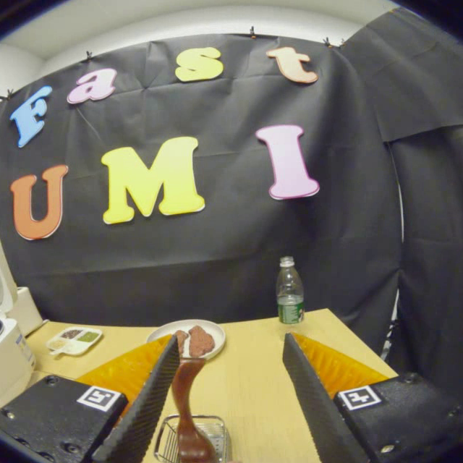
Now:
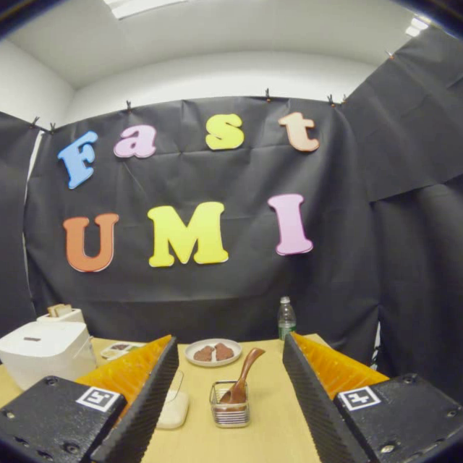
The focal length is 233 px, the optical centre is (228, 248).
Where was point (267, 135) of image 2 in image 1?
[252, 66]
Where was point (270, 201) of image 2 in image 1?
[259, 133]
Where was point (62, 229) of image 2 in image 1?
[10, 193]
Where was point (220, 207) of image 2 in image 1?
[192, 142]
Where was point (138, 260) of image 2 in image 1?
[91, 216]
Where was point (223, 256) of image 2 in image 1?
[197, 203]
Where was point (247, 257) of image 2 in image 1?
[231, 203]
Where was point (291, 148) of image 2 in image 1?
[283, 79]
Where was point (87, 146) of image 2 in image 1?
[40, 101]
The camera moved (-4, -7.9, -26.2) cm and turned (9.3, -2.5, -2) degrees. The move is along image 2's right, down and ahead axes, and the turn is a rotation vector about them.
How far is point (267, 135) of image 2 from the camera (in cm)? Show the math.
In image 1: (252, 66)
Lens distortion: too large to triangulate
Estimated depth ≈ 104.8 cm
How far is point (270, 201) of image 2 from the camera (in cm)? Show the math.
In image 1: (259, 133)
Lens distortion: too large to triangulate
Estimated depth ≈ 101.6 cm
